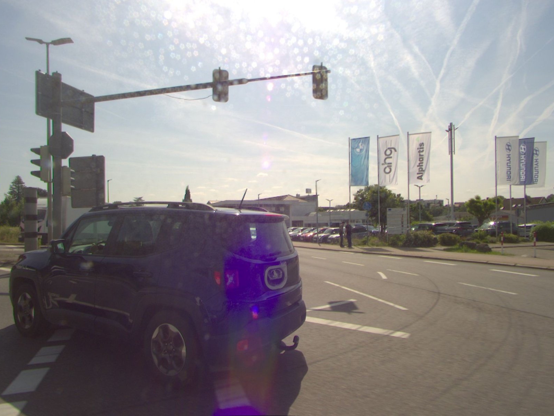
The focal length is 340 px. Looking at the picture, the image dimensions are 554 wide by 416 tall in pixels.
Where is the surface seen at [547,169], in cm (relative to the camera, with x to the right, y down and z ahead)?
(2192, -301, 2901)

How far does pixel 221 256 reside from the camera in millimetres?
2852

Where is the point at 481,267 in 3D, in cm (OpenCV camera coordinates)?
(789, 222, 1361)

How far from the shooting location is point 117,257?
3.78 metres

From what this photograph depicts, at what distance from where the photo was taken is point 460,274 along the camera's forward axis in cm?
1122

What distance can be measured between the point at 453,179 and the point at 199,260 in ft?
128

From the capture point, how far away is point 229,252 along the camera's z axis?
291 cm

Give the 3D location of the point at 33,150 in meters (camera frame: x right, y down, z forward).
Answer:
(-8.03, -1.83, 10.78)

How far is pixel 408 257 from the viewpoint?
17.8m

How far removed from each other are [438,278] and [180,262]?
30.4 ft

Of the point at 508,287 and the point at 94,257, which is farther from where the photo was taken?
the point at 508,287

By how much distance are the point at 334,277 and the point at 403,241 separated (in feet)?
51.2

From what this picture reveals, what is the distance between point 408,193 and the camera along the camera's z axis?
84.9ft

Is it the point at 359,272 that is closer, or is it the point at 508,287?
the point at 508,287

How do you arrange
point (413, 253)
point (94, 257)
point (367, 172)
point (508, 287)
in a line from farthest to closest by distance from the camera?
point (367, 172) > point (413, 253) > point (508, 287) > point (94, 257)

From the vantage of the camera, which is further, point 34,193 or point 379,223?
point 379,223

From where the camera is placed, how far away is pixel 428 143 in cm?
2534

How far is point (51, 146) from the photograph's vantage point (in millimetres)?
11342

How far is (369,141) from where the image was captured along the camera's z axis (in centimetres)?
2630

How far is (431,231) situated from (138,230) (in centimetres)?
2405

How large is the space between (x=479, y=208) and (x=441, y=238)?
1245 cm

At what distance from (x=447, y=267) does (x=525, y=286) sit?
4371 mm

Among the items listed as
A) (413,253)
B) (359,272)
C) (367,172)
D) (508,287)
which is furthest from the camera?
(367,172)
